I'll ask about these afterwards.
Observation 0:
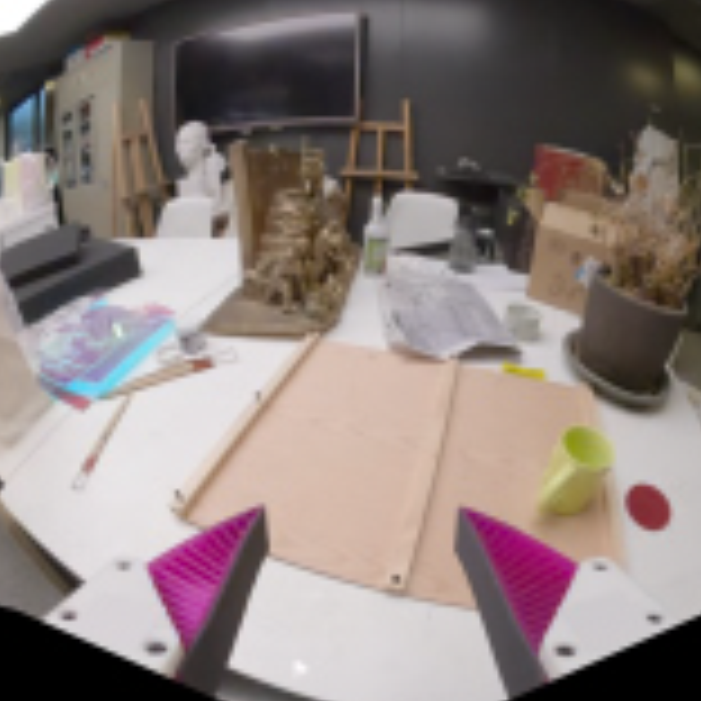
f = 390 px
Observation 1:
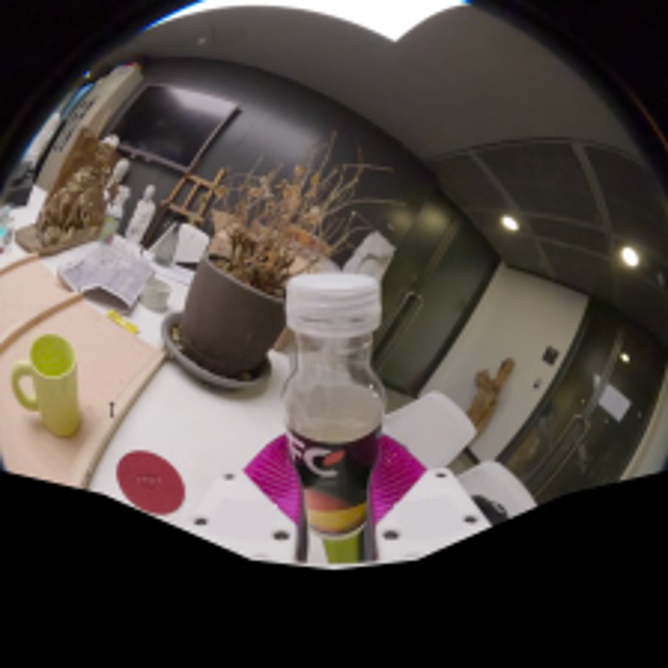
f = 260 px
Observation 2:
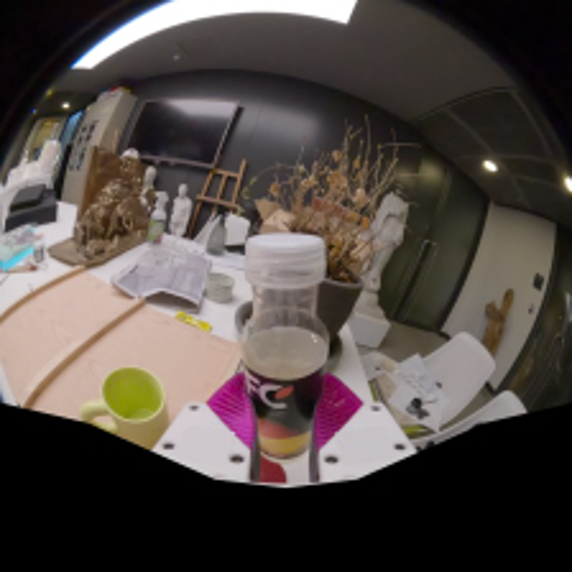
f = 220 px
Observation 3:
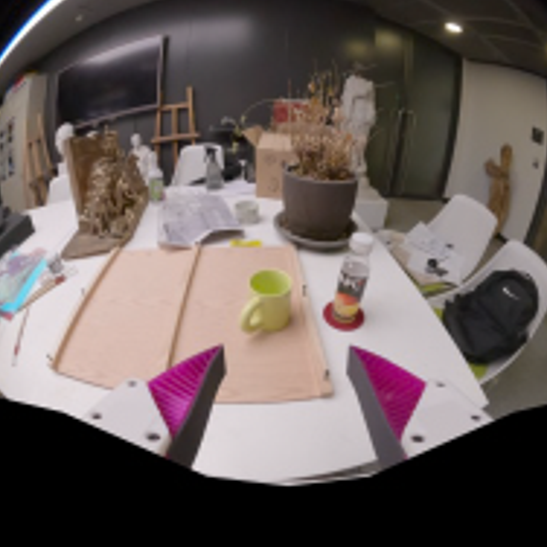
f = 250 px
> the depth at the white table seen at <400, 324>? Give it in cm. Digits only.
50.0
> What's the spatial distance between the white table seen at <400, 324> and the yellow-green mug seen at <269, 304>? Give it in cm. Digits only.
29.6
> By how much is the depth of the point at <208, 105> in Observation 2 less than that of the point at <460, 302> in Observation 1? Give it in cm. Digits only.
169.1
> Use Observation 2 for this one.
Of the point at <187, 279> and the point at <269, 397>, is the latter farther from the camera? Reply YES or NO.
NO
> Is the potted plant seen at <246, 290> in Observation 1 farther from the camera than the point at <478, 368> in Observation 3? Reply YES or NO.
NO
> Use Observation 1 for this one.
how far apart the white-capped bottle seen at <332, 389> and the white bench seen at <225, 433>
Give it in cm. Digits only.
35.2
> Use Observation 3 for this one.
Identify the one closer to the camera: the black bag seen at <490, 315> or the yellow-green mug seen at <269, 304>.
yellow-green mug
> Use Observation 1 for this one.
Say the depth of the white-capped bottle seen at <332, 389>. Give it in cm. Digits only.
9.6
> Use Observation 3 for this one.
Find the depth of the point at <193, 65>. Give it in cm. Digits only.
180.9
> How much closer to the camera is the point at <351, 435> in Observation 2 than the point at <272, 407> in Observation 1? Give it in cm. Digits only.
44.3
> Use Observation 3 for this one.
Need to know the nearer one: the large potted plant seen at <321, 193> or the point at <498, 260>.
large potted plant seen at <321, 193>
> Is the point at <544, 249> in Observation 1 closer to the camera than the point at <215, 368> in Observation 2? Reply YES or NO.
NO
